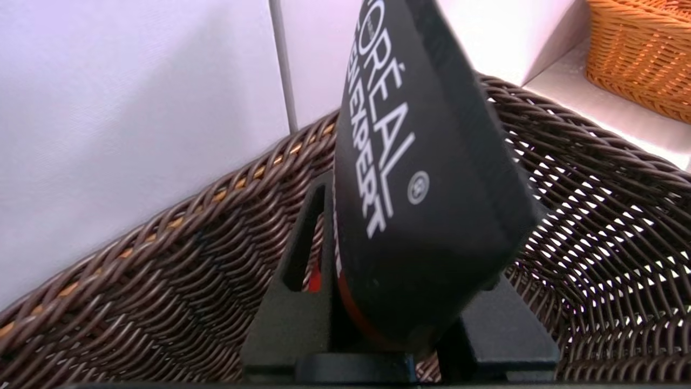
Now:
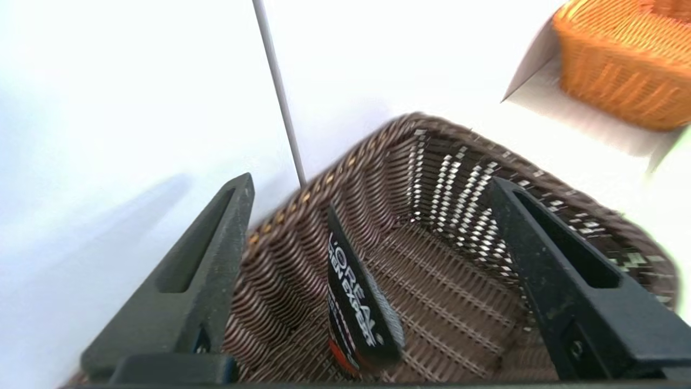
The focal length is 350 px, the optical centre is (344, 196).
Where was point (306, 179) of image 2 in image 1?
[298, 125]
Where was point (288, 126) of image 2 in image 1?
[276, 31]
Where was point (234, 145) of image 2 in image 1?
[193, 34]
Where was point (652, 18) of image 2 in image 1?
[679, 15]
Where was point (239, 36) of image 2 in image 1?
out of view
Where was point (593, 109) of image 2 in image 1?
[622, 100]
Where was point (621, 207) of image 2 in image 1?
hidden
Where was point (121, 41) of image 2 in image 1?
out of view
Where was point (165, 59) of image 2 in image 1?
out of view
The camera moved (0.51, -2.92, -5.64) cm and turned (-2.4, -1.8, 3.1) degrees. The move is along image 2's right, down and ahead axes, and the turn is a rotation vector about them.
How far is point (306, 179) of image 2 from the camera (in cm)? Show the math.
Match in image 1: (298, 125)
Lens distortion: small
Without the rotation = (298, 125) rotated by (2.4, 1.8, -3.1) degrees = (305, 112)
Disparity in y = 112 - 179 = -67 px
Pixels from centre = 112 - 196 = -84 px
Depth = (focal length * move down - pixels from centre * move ahead) / disparity = (350 * (-2.92) - (-84) * (-5.64)) / (-67) = (-1022 - 473.76) / (-67) = -1495.76 / (-67) = 22.3 cm
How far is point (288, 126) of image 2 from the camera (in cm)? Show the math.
Match in image 1: (276, 31)
Lens distortion: small
Without the rotation = (276, 31) rotated by (2.4, 1.8, -3.1) degrees = (277, 18)
Disparity in y = 18 - 126 = -108 px
Pixels from centre = 18 - 196 = -178 px
Depth = (focal length * move down - pixels from centre * move ahead) / disparity = (350 * (-2.92) - (-178) * (-5.64)) / (-108) = (-1022 - 1003.92) / (-108) = -2025.92 / (-108) = 18.8 cm
